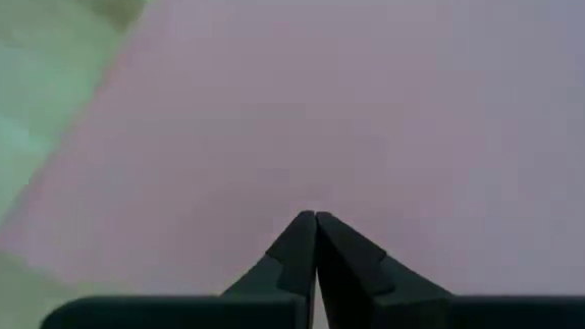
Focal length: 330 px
pixel (464, 126) camera distance: 15.0 centimetres
distance from camera to pixel (88, 240): 14.2 centimetres
pixel (518, 326) depth value: 3.4 centimetres
pixel (518, 326) distance from pixel (518, 265): 13.4 centimetres
pixel (88, 240) to pixel (449, 193) dist: 16.1 centimetres
estimated depth of pixel (499, 212): 14.7 centimetres
